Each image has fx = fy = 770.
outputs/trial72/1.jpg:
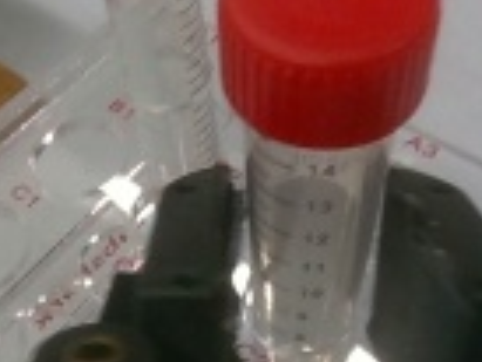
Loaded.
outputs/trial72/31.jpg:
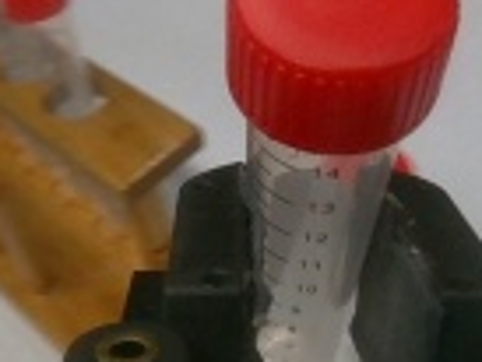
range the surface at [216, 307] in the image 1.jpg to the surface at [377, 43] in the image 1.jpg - 3 centimeters
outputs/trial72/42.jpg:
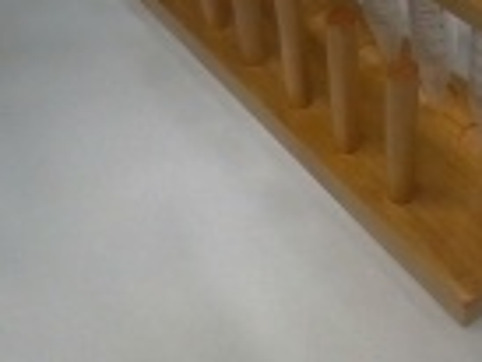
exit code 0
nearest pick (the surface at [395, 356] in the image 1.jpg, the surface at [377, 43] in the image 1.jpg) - the surface at [377, 43] in the image 1.jpg
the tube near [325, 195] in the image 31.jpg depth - 7 centimeters
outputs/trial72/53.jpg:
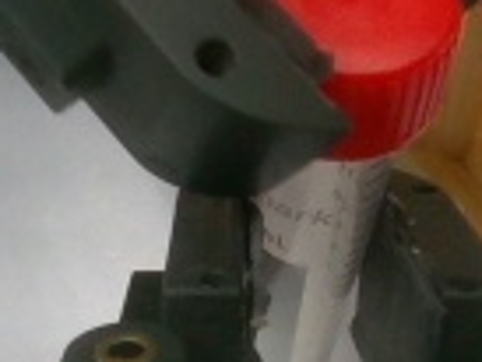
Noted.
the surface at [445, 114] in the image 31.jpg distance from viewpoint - 37 centimeters
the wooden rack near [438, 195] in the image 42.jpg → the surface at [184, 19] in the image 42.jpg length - 14 centimeters
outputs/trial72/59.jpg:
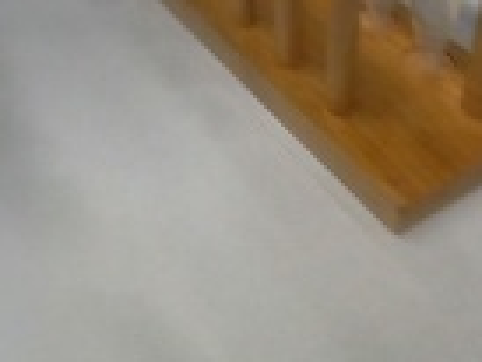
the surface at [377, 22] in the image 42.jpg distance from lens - 29 centimeters
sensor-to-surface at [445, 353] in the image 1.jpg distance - 7 centimeters
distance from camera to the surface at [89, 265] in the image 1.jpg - 12 centimeters
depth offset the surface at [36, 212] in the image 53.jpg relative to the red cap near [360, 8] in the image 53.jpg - 18 centimeters
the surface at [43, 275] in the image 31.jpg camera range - 29 centimeters
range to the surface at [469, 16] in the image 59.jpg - 32 centimeters
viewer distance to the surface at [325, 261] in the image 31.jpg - 8 centimeters
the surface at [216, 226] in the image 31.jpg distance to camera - 9 centimeters
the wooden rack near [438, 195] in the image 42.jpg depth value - 26 centimeters
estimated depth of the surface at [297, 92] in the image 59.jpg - 27 centimeters
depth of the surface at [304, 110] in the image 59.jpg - 26 centimeters
